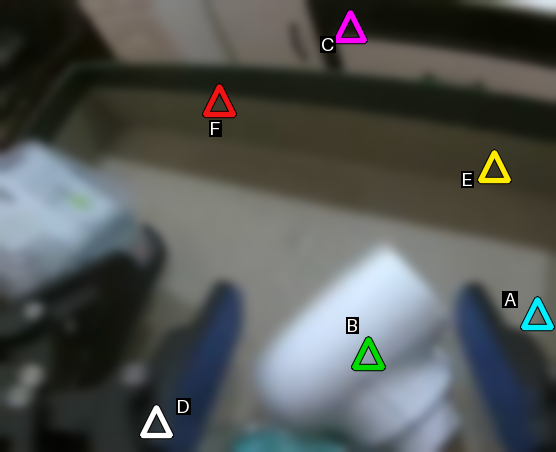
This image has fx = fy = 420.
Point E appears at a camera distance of 143 mm.
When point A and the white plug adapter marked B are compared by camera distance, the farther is point A.
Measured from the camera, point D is 71 mm away.
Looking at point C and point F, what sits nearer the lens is point F.
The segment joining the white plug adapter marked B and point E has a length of 91 mm.
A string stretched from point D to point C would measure 981 mm.
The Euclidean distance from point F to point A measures 163 mm.
